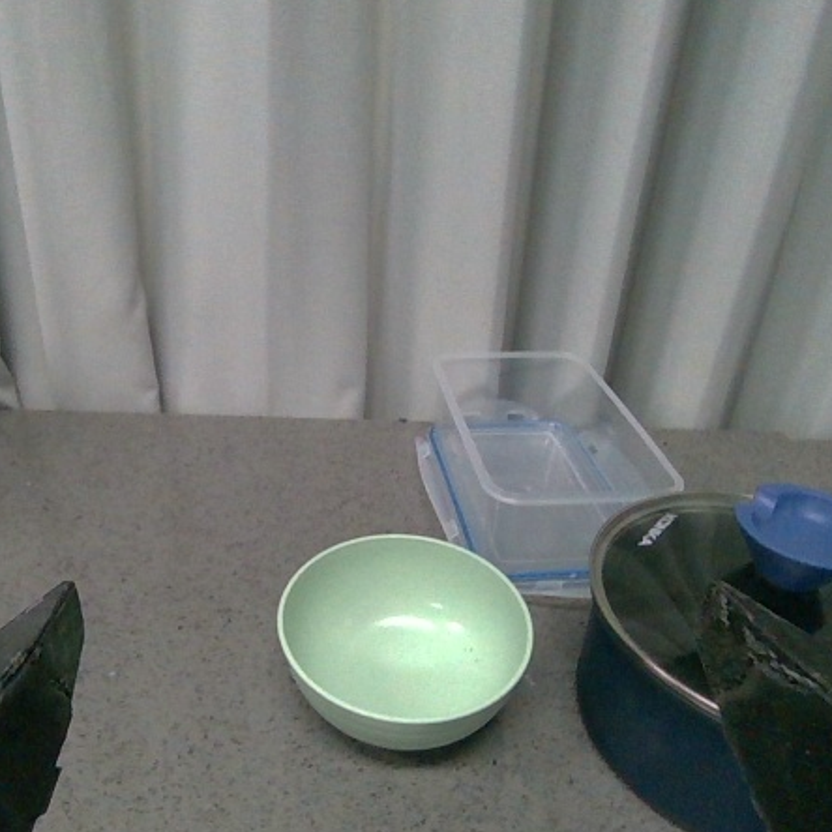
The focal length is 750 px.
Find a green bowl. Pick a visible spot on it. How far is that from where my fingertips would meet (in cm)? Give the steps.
Where the fingertips would meet: at (372, 600), depth ≈ 10.0 cm
Green bowl: at (407, 634), depth ≈ 44.5 cm
Ahead = object depth - fingertip depth = 44.5 - 10.0 = 34.5 cm
Right of the fingertips ≈ 4.8 cm
Down from the fingertips ≈ 9.8 cm
Straight-line distance = sqrt(ahead^2 + right^2 + down^2) = sqrt(34.5^2 + 4.8^2 + 9.8^2) = 36.2 cm
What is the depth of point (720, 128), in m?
0.56
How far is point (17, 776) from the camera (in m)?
0.08
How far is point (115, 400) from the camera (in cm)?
68.5
